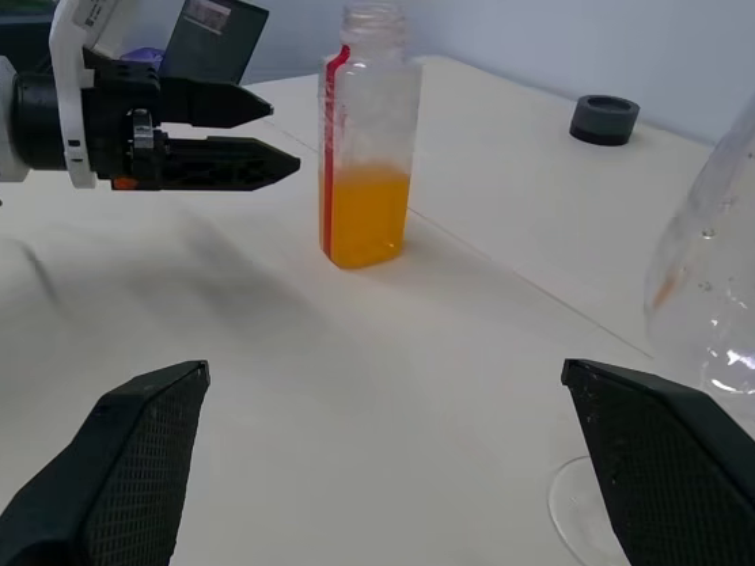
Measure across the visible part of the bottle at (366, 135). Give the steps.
True size ≈ 6.0 cm
Endpoints: (321, 135), (415, 136)
Size in pixels = √((415 - 321)² + (136 - 135)²) = 94 px
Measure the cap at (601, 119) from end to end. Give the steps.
True size ≈ 6.2 cm
Endpoints: (575, 113), (633, 127)
Size in pixels = √((633 - 575)² + (127 - 113)²) = 60 px
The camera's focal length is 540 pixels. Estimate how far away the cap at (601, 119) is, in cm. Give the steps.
Depth = focal length × true size / size in pixels = 540 × 6.2 / 60 = 55.8 cm
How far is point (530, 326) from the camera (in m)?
0.333
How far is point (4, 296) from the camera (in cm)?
33.9
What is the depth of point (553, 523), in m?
0.228
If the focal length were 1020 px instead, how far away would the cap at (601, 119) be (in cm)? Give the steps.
Depth = focal length × true size / size in pixels = 1020 × 6.2 / 60 = 105.4 cm
